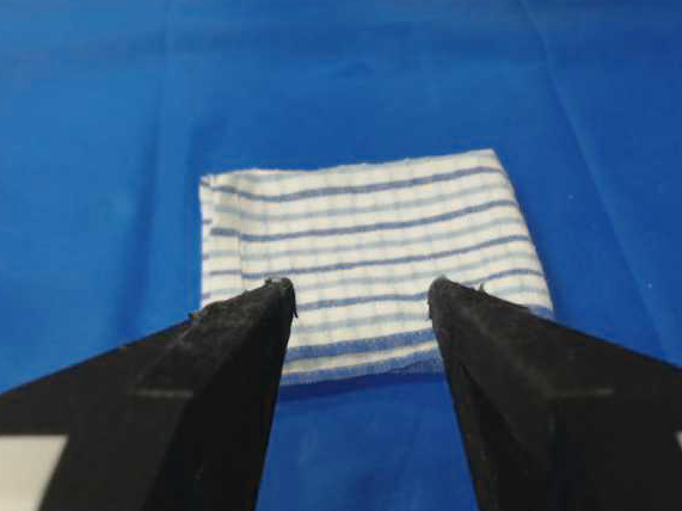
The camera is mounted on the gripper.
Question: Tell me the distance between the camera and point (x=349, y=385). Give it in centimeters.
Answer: 38.6 cm

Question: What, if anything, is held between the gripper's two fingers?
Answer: Nothing

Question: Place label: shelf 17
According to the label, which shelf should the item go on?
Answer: Shelf 17

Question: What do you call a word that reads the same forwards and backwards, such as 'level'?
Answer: It is called a palindrome.

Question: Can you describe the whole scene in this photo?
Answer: A white cloth with blue stripes lies folded on a larger, plain blue fabric surface. Two dark gripper fingers reach in from the lower left and lower right, spread apart.

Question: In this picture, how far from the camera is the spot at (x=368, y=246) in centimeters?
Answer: 44.0 cm

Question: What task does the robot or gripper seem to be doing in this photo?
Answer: It seems to be handling or folding a striped cloth.

